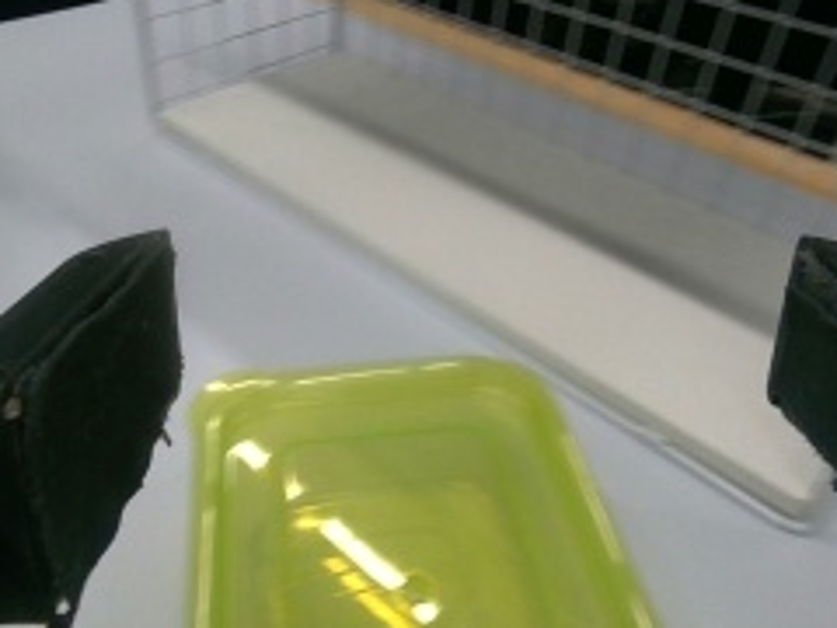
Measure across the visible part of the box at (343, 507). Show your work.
Real size ≈ 13.3 cm
Endpoints: (193, 507), (601, 507)
Size in pixels = 601 - 193 = 408 px
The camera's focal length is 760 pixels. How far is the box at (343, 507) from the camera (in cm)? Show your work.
Distance from the camera = focal length × real size / size in pixels = 760 × 13.3 / 408 = 24.8 cm
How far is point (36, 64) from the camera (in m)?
0.534
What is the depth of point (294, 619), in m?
0.226
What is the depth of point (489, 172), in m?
0.425
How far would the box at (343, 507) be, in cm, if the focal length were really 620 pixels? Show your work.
Distance from the camera = focal length × real size / size in pixels = 620 × 13.3 / 408 = 20.2 cm
